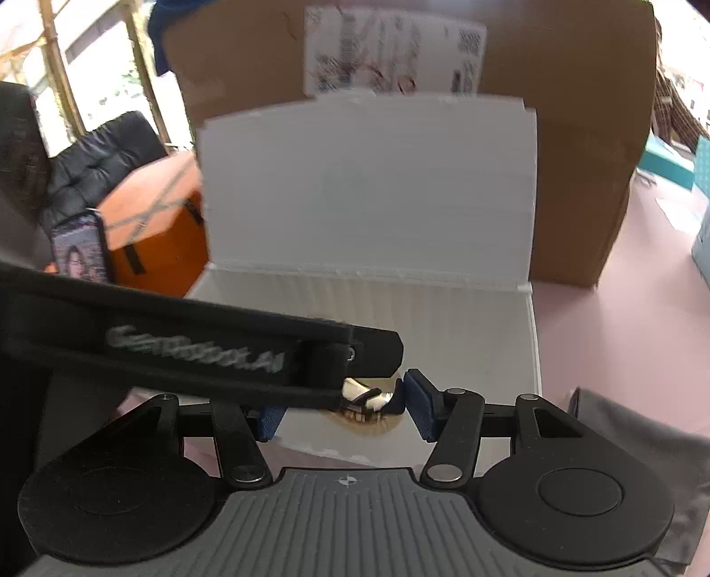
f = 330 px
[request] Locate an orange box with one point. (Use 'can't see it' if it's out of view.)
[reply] column 154, row 211
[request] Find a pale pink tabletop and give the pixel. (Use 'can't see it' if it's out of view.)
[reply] column 623, row 338
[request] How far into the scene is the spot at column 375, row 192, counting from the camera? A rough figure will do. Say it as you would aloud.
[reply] one hundred ninety-eight millimetres
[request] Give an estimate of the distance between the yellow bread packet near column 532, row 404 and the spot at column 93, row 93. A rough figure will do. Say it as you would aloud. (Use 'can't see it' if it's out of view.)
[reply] can't see it
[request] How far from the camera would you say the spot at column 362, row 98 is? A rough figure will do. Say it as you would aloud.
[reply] one hundred seventy-eight millimetres
